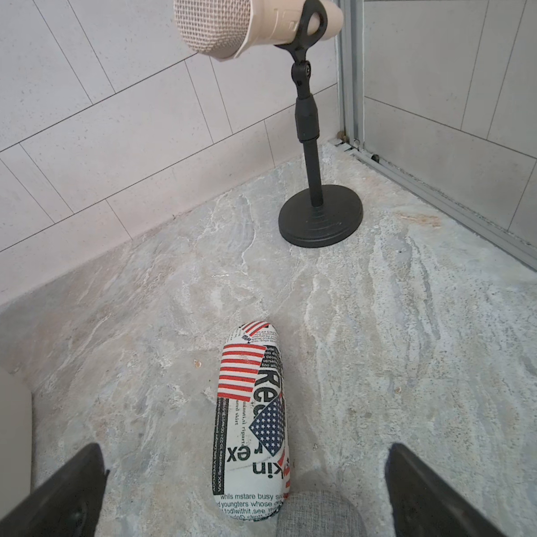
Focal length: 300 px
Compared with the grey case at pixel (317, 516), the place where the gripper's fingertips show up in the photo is higher.
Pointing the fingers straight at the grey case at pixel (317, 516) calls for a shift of 2.0 inches right and 5.2 inches down.
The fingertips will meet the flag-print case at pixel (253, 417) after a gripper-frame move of 0.3 inches right, 4.4 inches down and 4.4 inches forward.
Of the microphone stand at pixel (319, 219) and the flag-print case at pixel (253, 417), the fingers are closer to the flag-print case.
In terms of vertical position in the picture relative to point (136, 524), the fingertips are further up.
